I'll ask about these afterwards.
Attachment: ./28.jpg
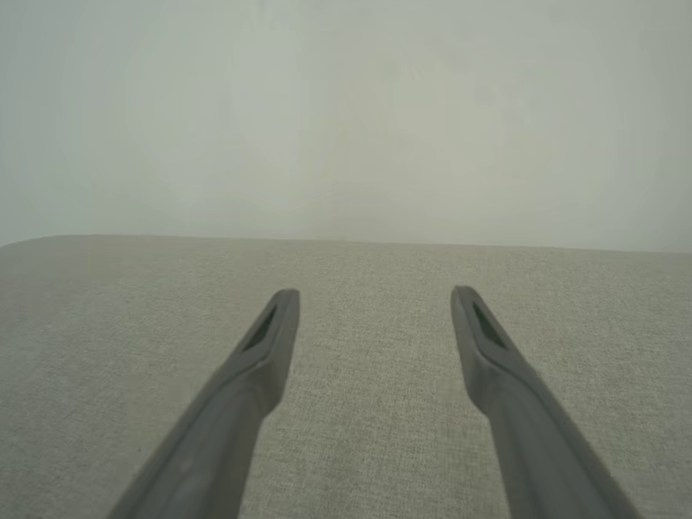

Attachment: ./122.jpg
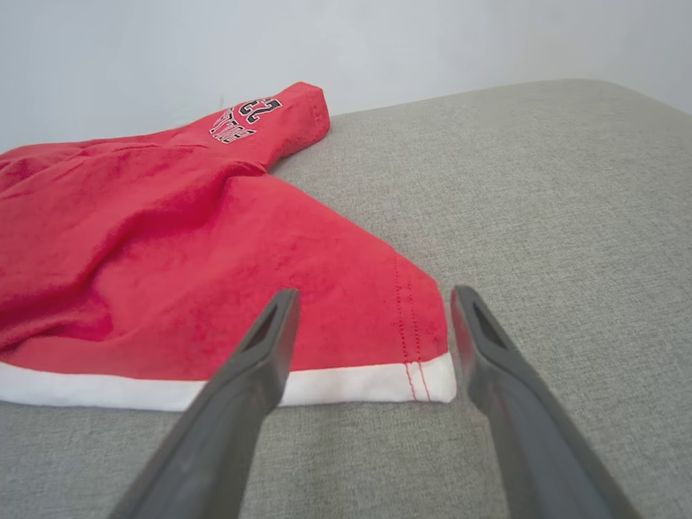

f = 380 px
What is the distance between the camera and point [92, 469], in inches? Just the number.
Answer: 5.8
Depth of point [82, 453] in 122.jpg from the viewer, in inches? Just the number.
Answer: 6.0
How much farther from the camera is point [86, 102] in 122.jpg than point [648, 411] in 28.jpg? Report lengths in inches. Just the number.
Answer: 16.3
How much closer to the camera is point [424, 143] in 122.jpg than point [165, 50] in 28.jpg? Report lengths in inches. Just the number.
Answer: 10.2
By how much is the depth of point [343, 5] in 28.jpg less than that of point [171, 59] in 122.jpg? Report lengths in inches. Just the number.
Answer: 3.3
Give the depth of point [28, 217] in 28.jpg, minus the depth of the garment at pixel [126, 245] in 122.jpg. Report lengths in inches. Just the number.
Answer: 22.9
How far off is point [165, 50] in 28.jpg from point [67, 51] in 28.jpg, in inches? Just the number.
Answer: 6.9
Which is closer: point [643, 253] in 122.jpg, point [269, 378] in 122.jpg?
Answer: point [269, 378] in 122.jpg
